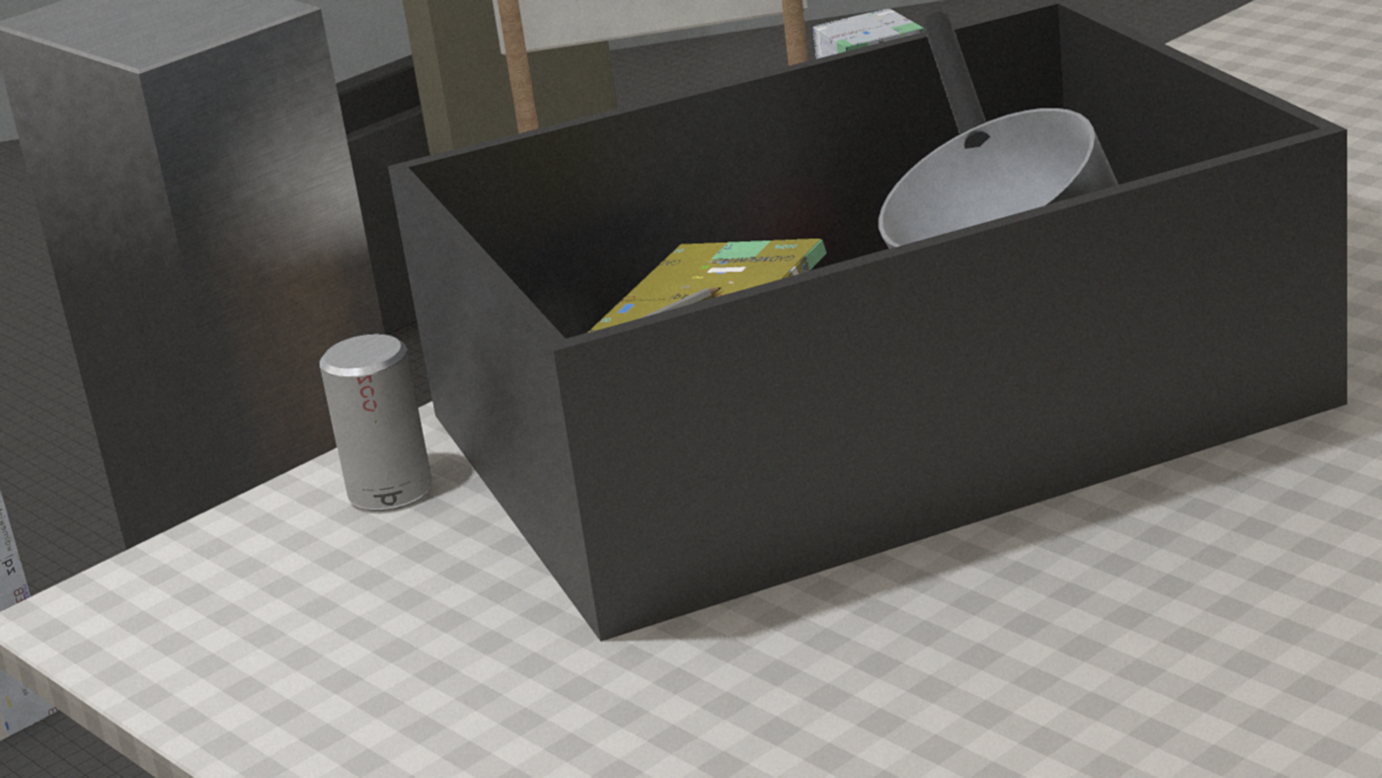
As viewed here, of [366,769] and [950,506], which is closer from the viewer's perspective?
[366,769]

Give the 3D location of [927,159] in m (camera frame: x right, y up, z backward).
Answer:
(0.178, 0.173, -1.821)

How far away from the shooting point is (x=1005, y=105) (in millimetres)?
2054

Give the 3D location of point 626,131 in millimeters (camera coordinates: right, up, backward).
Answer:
(-52, 206, -1930)

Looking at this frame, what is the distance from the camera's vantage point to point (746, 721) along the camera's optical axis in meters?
1.53

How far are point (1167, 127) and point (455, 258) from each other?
589 millimetres

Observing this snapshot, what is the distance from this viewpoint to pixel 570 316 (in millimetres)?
1974

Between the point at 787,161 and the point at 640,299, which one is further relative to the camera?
the point at 787,161

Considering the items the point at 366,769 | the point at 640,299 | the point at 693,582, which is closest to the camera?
the point at 366,769

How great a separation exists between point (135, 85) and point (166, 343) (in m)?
0.38

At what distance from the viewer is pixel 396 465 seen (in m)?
1.82

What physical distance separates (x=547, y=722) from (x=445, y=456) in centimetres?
40.0

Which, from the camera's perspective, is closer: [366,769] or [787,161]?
[366,769]

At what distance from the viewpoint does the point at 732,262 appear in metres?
1.83

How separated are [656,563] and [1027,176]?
445 mm

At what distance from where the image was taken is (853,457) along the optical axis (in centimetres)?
165.7

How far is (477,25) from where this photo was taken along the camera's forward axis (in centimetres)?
390.2

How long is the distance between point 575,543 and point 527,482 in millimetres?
105

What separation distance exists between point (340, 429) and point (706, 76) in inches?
133.41

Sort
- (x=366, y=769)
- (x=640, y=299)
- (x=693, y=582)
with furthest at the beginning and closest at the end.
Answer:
(x=640, y=299) > (x=693, y=582) > (x=366, y=769)

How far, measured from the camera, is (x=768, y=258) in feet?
5.97

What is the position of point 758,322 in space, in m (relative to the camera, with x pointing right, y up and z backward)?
(0.044, 0.044, -1.588)

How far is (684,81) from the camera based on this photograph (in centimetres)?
510.8
